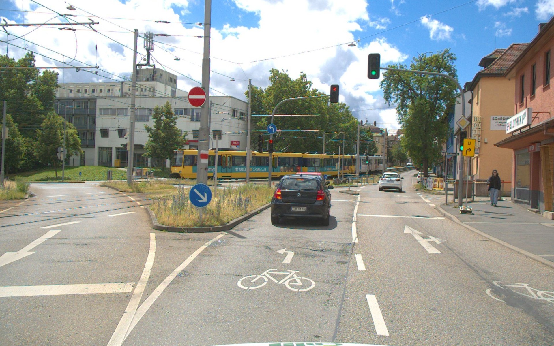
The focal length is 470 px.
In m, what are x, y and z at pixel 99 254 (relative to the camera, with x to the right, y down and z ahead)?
(-3.29, 1.45, 8.44)

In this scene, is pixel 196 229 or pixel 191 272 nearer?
pixel 191 272

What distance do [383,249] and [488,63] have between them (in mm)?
31781

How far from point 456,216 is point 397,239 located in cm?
553

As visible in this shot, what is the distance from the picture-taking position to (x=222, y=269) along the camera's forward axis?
729 cm

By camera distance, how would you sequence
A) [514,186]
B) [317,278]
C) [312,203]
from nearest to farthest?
1. [317,278]
2. [312,203]
3. [514,186]

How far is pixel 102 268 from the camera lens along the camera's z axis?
736 cm

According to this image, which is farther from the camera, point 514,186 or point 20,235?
point 514,186

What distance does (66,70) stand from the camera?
58.3 ft

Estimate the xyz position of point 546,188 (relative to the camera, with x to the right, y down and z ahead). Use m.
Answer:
(9.55, 0.63, 16.80)

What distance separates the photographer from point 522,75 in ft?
74.4

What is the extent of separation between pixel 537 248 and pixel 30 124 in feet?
272

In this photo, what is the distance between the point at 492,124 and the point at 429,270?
30.5 m

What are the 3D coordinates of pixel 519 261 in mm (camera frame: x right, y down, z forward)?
(4292, 1578, 8407)

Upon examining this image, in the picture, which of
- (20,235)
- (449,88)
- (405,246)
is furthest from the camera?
(449,88)

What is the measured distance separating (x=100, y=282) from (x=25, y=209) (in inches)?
478

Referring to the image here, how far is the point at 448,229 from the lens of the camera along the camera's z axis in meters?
13.0

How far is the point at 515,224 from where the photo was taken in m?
14.1

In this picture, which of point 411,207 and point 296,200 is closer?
point 296,200

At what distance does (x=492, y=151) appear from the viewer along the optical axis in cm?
3459

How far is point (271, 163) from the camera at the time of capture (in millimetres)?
58665

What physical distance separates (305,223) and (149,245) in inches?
212

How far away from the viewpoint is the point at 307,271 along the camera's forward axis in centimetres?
729
